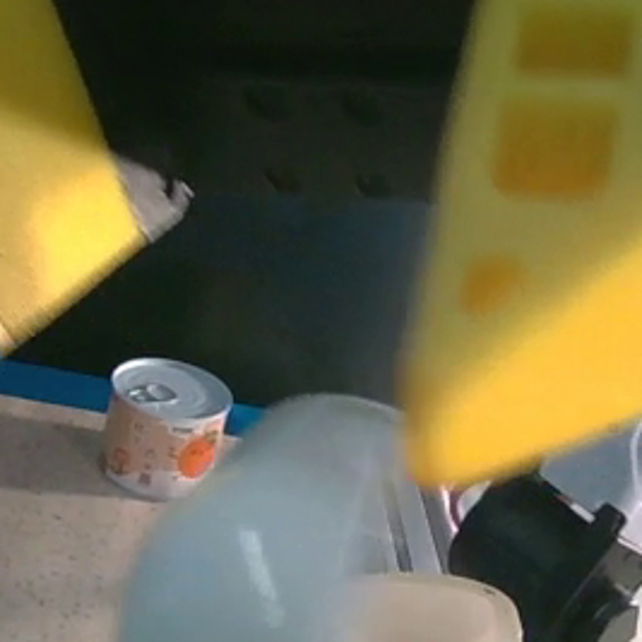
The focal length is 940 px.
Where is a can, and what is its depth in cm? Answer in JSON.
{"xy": [164, 419], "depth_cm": 56.5}
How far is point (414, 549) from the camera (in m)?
0.632
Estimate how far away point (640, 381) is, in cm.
9.4
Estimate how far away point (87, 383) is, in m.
0.702
